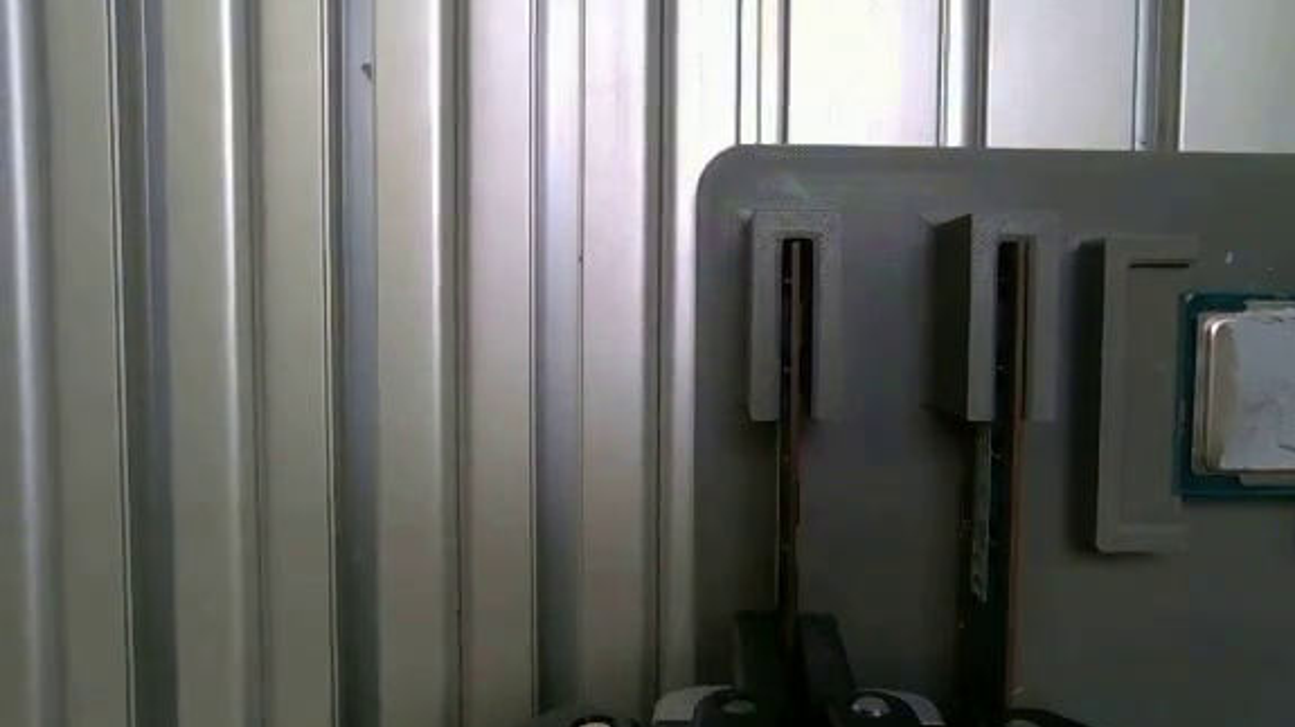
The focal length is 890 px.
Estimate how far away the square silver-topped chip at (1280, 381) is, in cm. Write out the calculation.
Physical span ≈ 3.2 cm
Opposite edges: (1277, 477), (1283, 301)
Span in pixels = sqrt((1283 - 1277)^2 + (477 - 301)^2) = 176 px
Depth = focal length * physical span / span in pixels = 890 * 3.2 / 176 = 16.2 cm
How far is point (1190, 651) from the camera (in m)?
0.174
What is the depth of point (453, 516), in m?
0.173
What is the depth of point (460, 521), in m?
0.173
